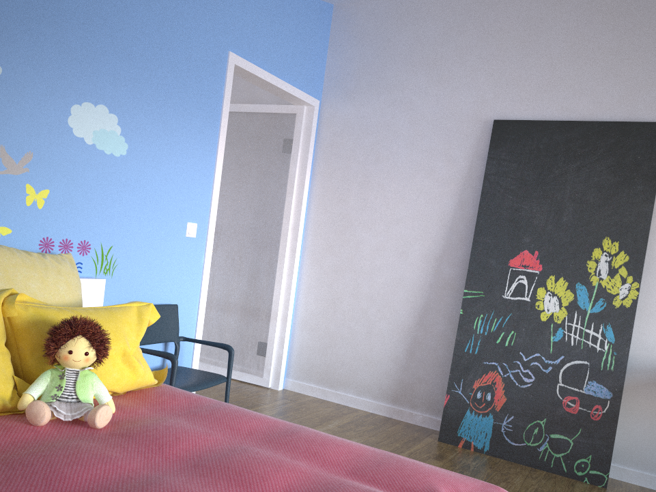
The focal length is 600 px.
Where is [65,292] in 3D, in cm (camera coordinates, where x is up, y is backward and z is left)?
(-18, -234, 102)

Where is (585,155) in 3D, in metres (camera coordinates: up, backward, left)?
(0.52, -3.52, -1.48)

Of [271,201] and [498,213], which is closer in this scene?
[498,213]

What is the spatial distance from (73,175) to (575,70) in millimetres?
2839

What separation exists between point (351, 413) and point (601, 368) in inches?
62.7

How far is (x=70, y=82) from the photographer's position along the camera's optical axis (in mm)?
2672

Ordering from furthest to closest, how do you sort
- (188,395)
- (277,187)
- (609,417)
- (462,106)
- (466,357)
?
1. (277,187)
2. (462,106)
3. (466,357)
4. (609,417)
5. (188,395)

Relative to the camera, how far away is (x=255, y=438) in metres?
1.90

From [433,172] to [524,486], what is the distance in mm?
2004

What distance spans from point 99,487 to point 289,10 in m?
3.36

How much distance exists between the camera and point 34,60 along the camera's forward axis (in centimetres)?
252

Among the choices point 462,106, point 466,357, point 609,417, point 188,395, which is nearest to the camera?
point 188,395

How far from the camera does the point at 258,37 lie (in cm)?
376

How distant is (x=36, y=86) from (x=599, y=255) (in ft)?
9.64

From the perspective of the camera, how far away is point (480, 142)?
3.87 m

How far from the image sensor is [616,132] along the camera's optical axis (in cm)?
346

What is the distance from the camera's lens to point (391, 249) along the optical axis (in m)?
4.13

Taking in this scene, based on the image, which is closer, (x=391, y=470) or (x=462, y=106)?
(x=391, y=470)

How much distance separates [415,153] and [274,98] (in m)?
1.25

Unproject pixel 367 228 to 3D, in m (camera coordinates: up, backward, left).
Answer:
(0.12, -4.22, -0.28)

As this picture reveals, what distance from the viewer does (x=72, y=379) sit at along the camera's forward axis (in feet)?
6.09

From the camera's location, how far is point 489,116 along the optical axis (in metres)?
3.86
